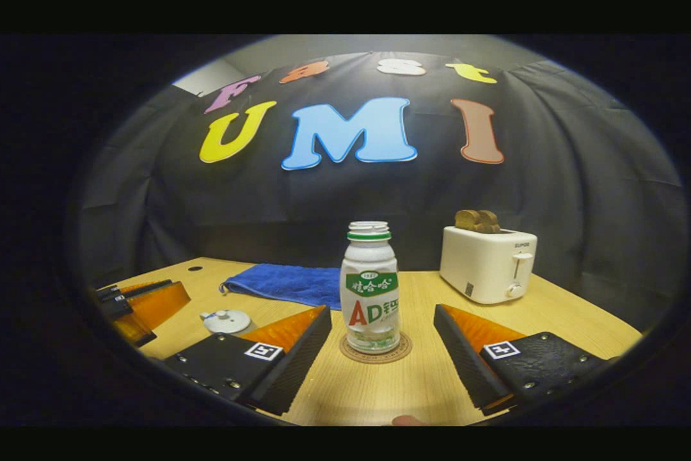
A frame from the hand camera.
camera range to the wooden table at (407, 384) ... 0.146m
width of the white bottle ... 0.057m
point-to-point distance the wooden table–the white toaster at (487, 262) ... 0.245m
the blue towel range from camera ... 0.381m
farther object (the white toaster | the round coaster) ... The white toaster
